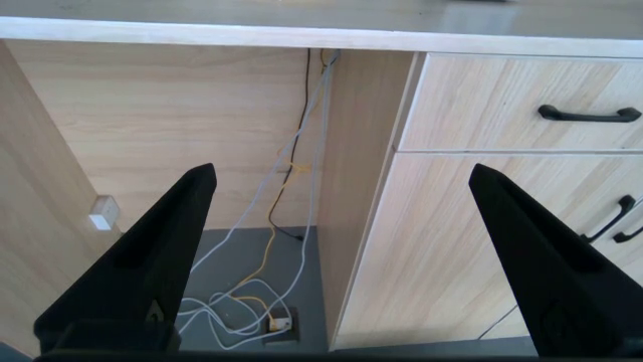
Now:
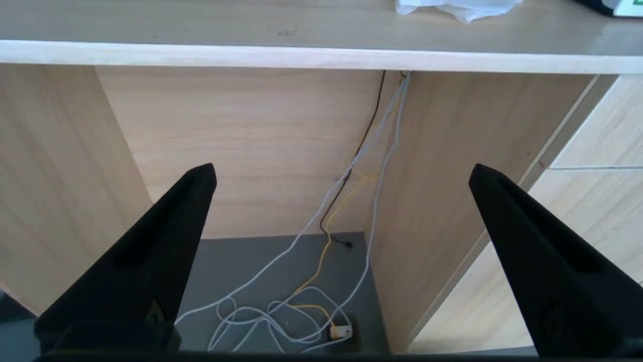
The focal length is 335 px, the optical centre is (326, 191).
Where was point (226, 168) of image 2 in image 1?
[165, 160]
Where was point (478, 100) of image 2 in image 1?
[365, 85]
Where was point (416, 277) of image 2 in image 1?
[338, 268]
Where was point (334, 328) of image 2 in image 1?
[272, 320]
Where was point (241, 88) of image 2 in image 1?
[166, 78]
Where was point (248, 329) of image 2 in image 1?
[187, 320]
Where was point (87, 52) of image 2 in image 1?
out of view
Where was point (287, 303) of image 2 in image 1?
[230, 294]
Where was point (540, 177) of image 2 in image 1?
[393, 161]
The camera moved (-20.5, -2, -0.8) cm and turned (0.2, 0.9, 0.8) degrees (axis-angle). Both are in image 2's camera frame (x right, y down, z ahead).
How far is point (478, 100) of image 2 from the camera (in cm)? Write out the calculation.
Same point in image 1: (365, 85)
Lens distortion: small
Corrected for the turn = (365, 85) rotated by (-0.2, -0.9, -0.8) degrees = (358, 86)
Shift in x = 358 - 478 = -120 px
Pixels from centre = 358 - 326 = 32 px
Depth = (focal length * move right - pixels from centre * move ahead) / shift = (335 * (-20.5) - 32 * (-0.8)) / (-120) = (-6867.5 - (-25.6)) / (-120) = -6841.9 / (-120) = 57.0 cm
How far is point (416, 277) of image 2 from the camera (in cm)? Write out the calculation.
Same point in image 1: (338, 268)
Lens distortion: small
Corrected for the turn = (338, 268) rotated by (-0.2, -0.9, -0.8) degrees = (334, 269)
Shift in x = 334 - 416 = -82 px
Pixels from centre = 334 - 326 = 8 px
Depth = (focal length * move right - pixels from centre * move ahead) / shift = (335 * (-20.5) - 8 * (-0.8)) / (-82) = (-6867.5 - (-6.4)) / (-82) = -6861.1 / (-82) = 83.7 cm
